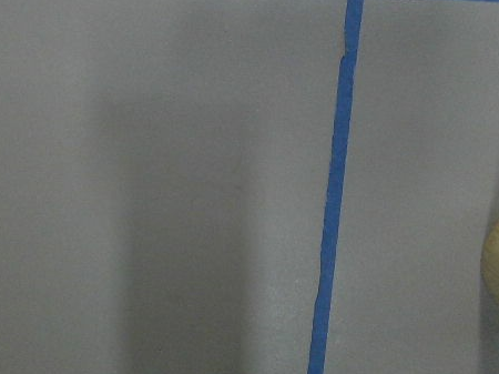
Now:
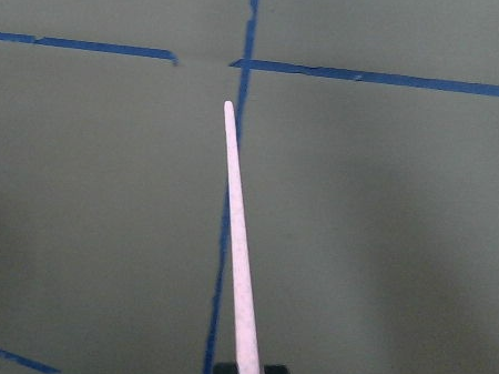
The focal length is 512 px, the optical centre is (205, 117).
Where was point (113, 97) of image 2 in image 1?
out of view
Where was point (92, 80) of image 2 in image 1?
out of view
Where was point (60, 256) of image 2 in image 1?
out of view
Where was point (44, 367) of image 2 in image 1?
out of view
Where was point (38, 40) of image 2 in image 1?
out of view
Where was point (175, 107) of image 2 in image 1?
out of view
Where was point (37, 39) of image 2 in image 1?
out of view
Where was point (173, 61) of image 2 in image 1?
out of view
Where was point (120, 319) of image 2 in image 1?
out of view
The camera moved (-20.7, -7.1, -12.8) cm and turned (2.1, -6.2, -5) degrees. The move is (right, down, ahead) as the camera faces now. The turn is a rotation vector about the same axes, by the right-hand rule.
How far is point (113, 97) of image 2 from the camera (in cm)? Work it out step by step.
Same point in image 1: out of view, so can't triangulate
Depth by eye ≈ 57.4 cm
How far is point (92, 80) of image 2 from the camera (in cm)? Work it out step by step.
Same point in image 1: out of view, so can't triangulate
Depth by eye ≈ 58.1 cm
